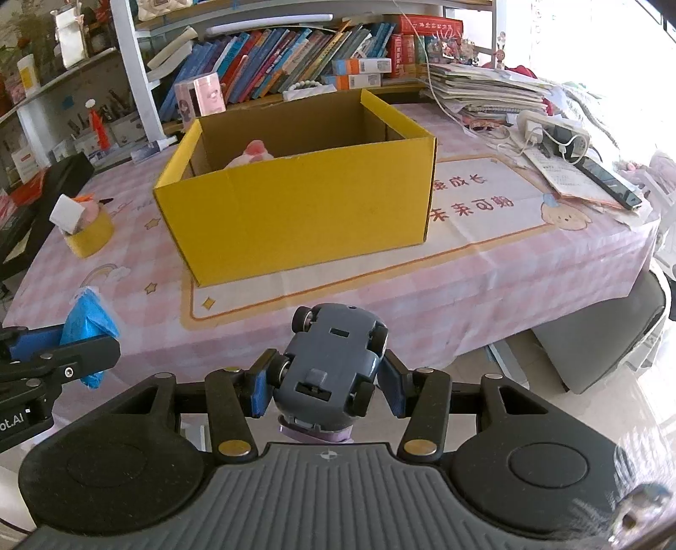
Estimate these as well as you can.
Identify the one closer to the camera: the small grey toy car at (332, 351) or the open yellow cardboard box at (303, 211).
the small grey toy car
How much extra depth does the point at (124, 218) have over the point at (237, 350) in inches?
approximately 6.2in
delta depth the point at (507, 320) vs the point at (434, 424) in inches?
approximately 11.6in
How long would a straight line from the open yellow cardboard box at (303, 211) to the point at (237, 350) be in inches?
approximately 5.4in
